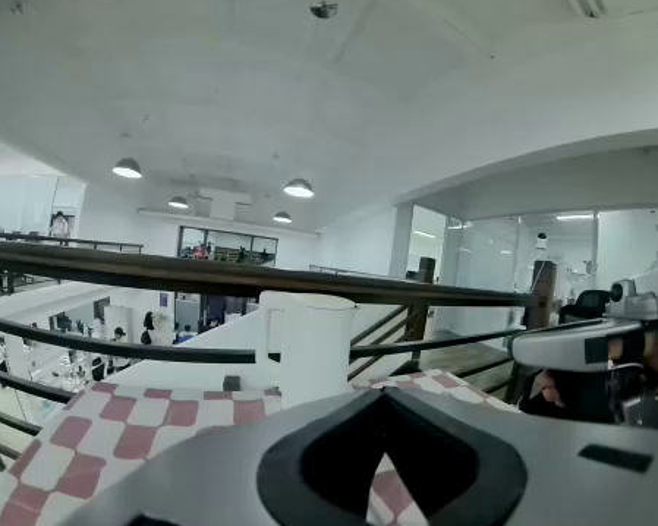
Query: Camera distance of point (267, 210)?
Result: 6.56 m
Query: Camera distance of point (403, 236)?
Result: 3.55 m
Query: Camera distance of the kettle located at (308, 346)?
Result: 0.39 m
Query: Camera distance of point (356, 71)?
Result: 2.45 m
